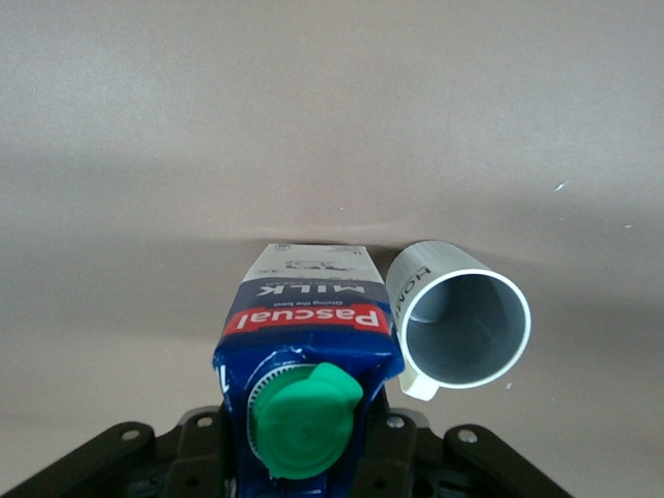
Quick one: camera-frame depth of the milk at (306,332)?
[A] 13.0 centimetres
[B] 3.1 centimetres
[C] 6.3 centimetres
[A] 13.0 centimetres
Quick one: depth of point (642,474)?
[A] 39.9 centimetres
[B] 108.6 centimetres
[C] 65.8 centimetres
[A] 39.9 centimetres
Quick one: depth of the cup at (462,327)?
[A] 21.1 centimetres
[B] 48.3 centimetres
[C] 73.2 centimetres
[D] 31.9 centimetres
[D] 31.9 centimetres
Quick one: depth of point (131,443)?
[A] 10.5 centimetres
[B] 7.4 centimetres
[A] 10.5 centimetres
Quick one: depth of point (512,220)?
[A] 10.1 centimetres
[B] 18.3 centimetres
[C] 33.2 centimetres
[C] 33.2 centimetres
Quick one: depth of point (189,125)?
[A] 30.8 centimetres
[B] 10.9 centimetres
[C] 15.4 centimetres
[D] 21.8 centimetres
[A] 30.8 centimetres
